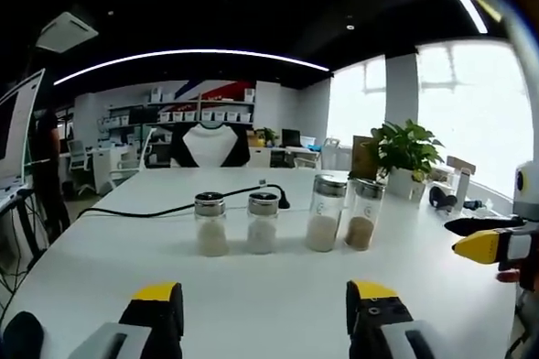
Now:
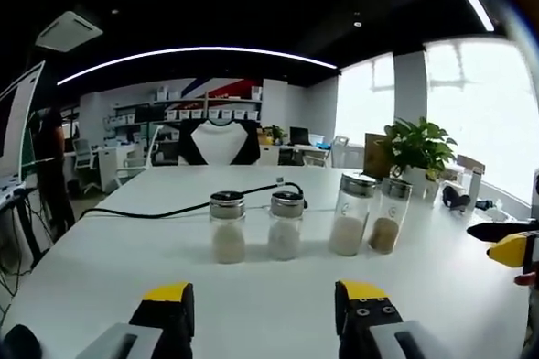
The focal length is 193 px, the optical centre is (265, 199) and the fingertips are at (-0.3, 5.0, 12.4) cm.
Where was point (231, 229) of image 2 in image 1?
[213, 226]
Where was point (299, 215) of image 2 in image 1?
[274, 214]
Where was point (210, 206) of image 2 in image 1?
[195, 206]
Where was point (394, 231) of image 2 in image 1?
[369, 229]
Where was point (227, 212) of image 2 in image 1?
[209, 211]
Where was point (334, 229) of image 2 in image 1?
[310, 227]
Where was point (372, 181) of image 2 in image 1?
[344, 182]
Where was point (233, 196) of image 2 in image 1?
[214, 197]
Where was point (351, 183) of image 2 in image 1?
[323, 185]
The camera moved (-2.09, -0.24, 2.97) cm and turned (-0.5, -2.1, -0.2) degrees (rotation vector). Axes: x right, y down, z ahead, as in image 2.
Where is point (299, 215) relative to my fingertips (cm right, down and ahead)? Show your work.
Match in image 1: (274, 214)
Lens distortion: small
Without the rotation = (274, 214) rotated by (0.5, 2.1, 0.2) degrees = (281, 212)
Disparity in x = 281 - 299 = -18 px
Pixels from centre = 281 - 265 = 16 px
Depth = (focal length · move right - pixels from centre · move ahead) / disparity = (193 · (-2.09) - 16 · 2.97) / (-18) = (-403.37 - 47.52) / (-18) = -450.89 / (-18) = 25.0 cm
Right of the camera = (x - centre x) · depth / focal length = (299 - 265) · 25.0 / 193 = 4.4 cm
Down from the camera = (y - centre y) · depth / focal length = (215 - 199) · 25.0 / 193 = 2.1 cm
Offset = (right, down, depth) - fingertips = (4.4, 2.1, 25.0) - (-0.3, 5.0, 12.4) = (4.7, -2.9, 12.6) cm
If I closed now, would that point be between the fingertips? no
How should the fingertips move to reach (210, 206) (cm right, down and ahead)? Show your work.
Match in image 1: (195, 206)
Lens distortion: small
Without the rotation = (195, 206) rotated by (0.5, 2.1, 0.2) degrees = (203, 204)
Disparity in x = 203 - 210 = -7 px, too small to triangulate
Depth by eye ≈ 22.7 cm
Right of the camera ≈ -6.7 cm
Down from the camera ≈ 0.8 cm
Offset = (right, down, depth) - fingertips = (-6.7, 0.8, 22.7) - (-0.3, 5.0, 12.4) = (-6.4, -4.2, 10.3) cm
If I closed now, would that point be between the fingertips? no
